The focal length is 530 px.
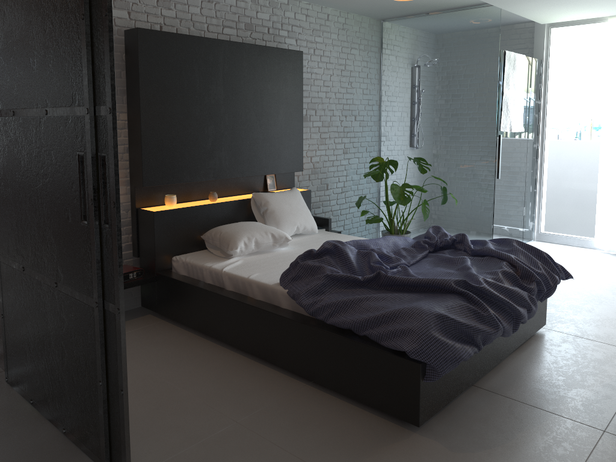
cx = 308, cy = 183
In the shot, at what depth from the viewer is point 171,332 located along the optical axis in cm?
355

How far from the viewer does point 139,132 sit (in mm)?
3743

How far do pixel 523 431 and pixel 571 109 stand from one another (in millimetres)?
4513

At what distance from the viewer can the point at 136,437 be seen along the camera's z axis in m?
2.37

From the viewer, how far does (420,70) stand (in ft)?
19.0

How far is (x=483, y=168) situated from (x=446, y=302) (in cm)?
312

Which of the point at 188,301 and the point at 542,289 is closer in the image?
the point at 542,289

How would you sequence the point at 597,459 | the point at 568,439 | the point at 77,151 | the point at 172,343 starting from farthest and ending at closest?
the point at 172,343 > the point at 568,439 > the point at 597,459 > the point at 77,151

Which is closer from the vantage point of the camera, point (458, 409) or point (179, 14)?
point (458, 409)

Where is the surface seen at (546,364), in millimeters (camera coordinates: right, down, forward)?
(1385, 1049, 3085)

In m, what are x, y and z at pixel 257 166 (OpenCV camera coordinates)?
(-0.44, -0.15, 4.57)

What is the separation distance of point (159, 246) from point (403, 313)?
6.50 ft

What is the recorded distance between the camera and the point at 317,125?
17.7ft

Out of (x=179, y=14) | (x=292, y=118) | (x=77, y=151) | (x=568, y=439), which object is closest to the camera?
(x=77, y=151)

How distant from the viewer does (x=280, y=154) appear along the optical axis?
15.7 feet

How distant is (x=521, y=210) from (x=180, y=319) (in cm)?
404

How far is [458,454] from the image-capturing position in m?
2.25

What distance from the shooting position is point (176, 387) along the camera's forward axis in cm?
282

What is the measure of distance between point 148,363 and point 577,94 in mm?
5242

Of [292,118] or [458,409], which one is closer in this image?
[458,409]

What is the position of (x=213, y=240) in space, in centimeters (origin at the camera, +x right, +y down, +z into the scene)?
(-70, 42, 393)

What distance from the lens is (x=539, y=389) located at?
2.79 m

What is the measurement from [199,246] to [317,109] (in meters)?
2.04
